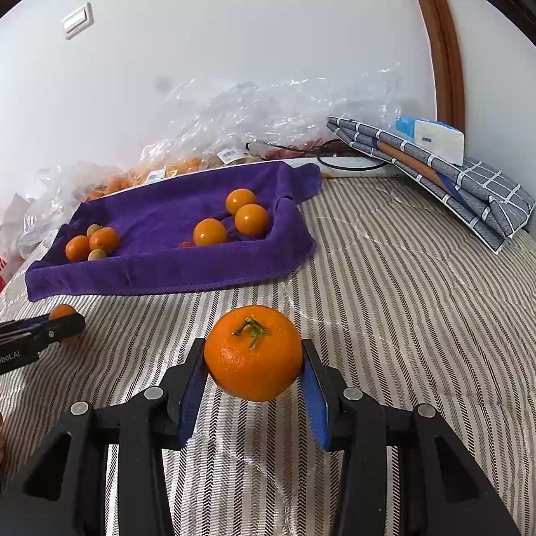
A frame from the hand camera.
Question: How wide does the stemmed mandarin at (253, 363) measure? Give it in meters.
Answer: 0.041 m

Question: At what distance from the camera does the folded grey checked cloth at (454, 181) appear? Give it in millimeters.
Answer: 191 mm

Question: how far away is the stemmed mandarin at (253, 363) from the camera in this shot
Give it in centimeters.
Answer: 9.4 cm

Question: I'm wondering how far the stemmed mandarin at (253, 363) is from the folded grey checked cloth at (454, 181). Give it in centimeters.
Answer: 27.1 cm

